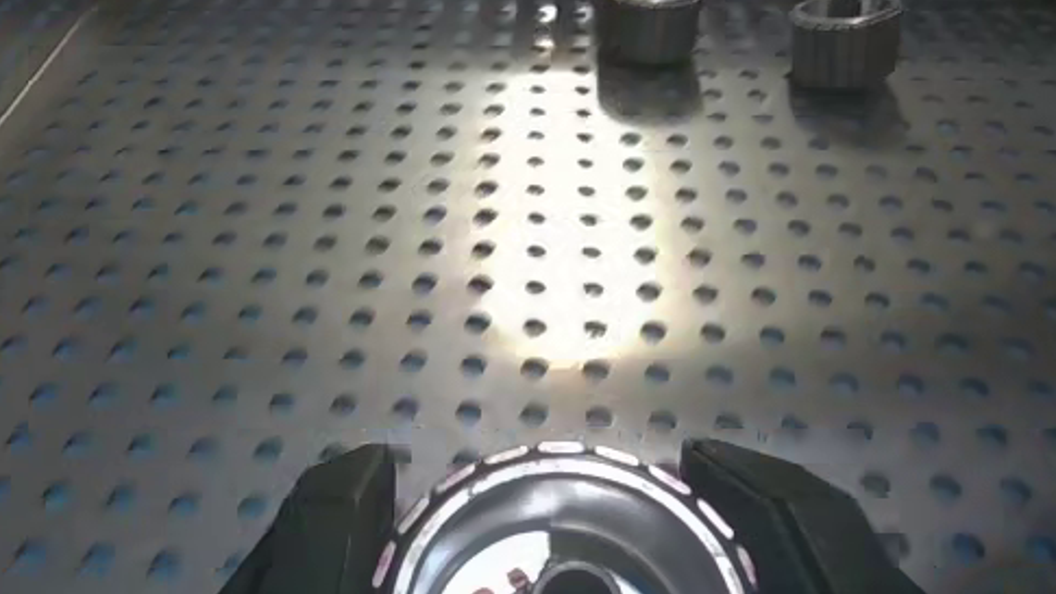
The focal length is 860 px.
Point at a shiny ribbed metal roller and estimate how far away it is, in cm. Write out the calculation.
Position in the image: (652, 1)
Opposite edges: (597, 15), (697, 15)
Span in the image = 697 − 597 = 100 px
Real span ≈ 3.5 cm
Depth = focal length × real span / span in the image = 860 × 3.5 / 100 = 30.1 cm
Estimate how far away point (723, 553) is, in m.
0.085
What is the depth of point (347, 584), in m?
0.078
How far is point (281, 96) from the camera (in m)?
0.312
